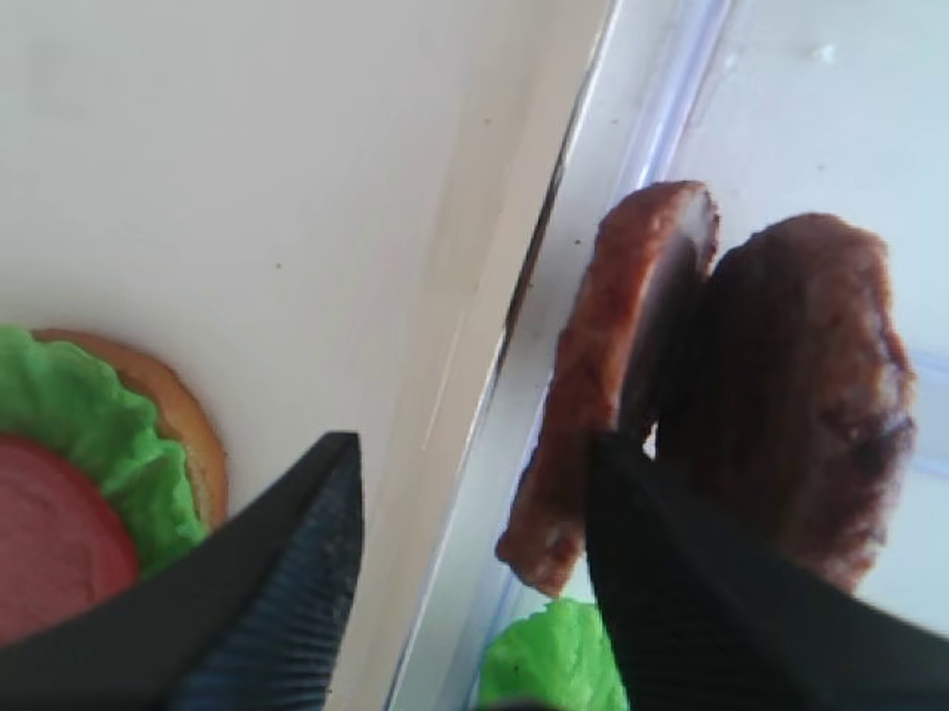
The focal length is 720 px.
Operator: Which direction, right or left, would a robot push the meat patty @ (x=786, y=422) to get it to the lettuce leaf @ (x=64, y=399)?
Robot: left
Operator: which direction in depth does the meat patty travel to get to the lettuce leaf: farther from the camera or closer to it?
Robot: farther
